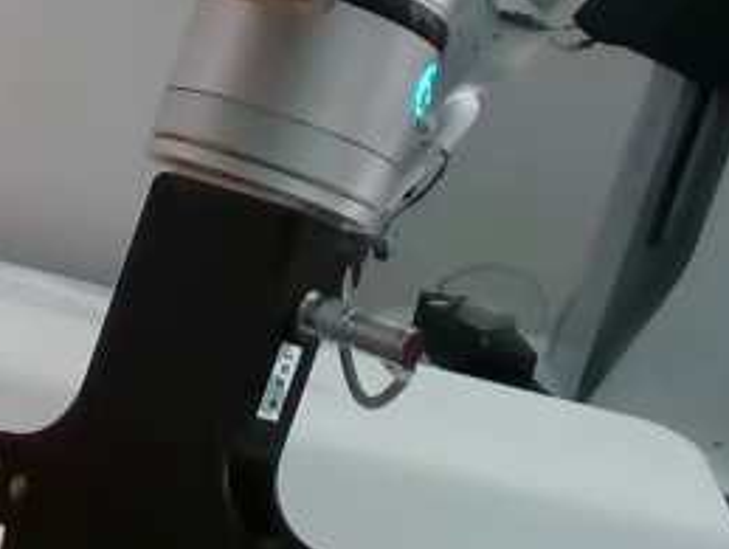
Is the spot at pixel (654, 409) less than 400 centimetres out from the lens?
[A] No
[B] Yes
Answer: [B]
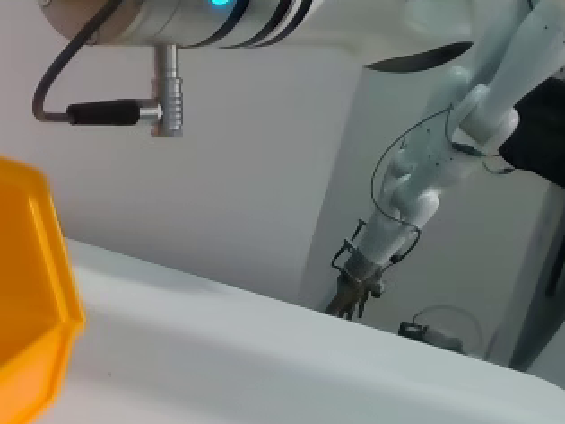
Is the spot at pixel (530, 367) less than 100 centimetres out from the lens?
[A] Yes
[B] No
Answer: [B]
